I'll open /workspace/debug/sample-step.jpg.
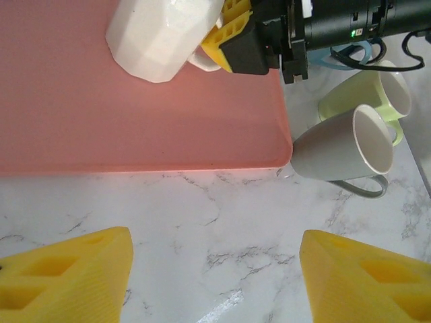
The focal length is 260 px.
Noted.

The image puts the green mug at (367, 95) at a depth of 35 centimetres.
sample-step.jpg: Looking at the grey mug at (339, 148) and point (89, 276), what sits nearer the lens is point (89, 276).
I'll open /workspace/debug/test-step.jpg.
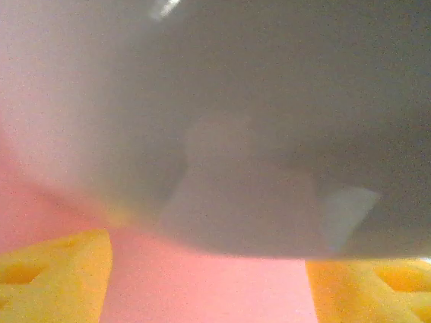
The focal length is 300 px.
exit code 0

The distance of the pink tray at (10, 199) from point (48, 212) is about 1 centimetre.
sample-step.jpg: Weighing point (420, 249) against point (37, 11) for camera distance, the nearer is point (37, 11).
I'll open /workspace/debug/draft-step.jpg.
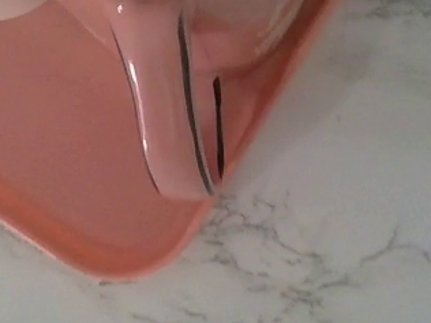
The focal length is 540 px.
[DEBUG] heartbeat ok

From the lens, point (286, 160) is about 21 centimetres away.
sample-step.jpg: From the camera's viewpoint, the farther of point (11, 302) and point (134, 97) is point (134, 97).
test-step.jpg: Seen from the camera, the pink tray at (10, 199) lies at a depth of 9 centimetres.
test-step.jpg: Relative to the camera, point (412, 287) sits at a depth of 7 centimetres.
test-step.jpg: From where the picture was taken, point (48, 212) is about 9 centimetres away.
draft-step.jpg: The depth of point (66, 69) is 21 centimetres.
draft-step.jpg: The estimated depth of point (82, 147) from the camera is 21 centimetres.
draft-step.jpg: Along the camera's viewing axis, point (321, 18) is 20 centimetres out.
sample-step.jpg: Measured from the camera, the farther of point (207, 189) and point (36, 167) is point (207, 189).
